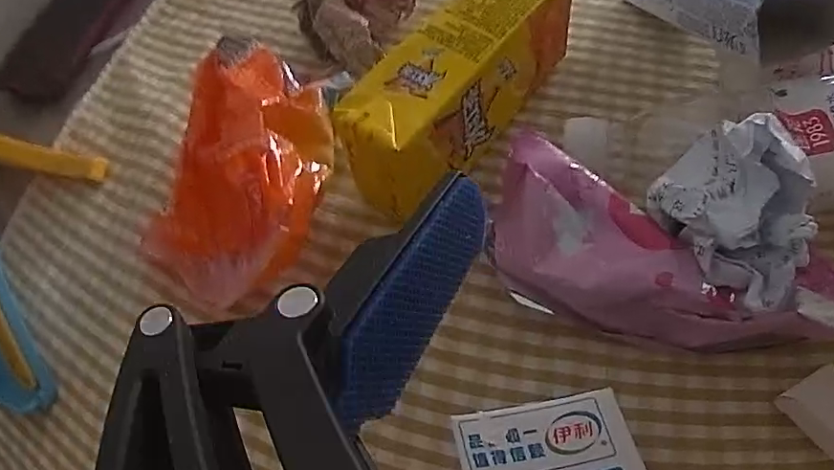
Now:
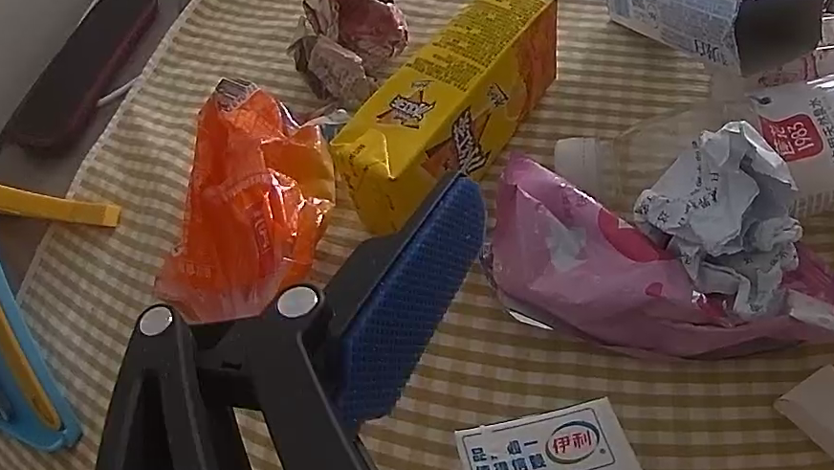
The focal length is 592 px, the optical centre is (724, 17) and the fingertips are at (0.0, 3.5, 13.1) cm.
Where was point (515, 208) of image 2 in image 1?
[523, 187]
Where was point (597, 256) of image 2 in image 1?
[604, 240]
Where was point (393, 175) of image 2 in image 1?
[398, 146]
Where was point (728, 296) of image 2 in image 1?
[738, 289]
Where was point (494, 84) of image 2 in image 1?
[505, 57]
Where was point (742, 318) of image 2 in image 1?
[750, 312]
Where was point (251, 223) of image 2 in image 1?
[244, 187]
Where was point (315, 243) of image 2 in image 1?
[311, 211]
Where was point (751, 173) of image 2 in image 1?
[772, 167]
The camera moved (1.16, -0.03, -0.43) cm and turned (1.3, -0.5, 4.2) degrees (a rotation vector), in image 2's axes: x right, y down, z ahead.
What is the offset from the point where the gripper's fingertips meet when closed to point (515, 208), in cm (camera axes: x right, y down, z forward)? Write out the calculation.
Same point in image 1: (523, 187)
Lens distortion: too large to triangulate
Estimated depth ≈ 20.3 cm
Right of the camera ≈ -7.8 cm
Down from the camera ≈ 7.1 cm
Offset = (right, down, depth) - fingertips = (-7.8, 7.1, 20.3) - (0.0, 3.5, 13.1) = (-7.8, 3.6, 7.2) cm
Between the fingers? no
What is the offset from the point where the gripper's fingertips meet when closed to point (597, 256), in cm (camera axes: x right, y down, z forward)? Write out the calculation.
Same point in image 1: (604, 240)
Lens distortion: too large to triangulate
Estimated depth ≈ 19.2 cm
Right of the camera ≈ -4.4 cm
Down from the camera ≈ 8.4 cm
Offset = (right, down, depth) - fingertips = (-4.4, 8.4, 19.2) - (0.0, 3.5, 13.1) = (-4.4, 4.9, 6.1) cm
Between the fingers? no
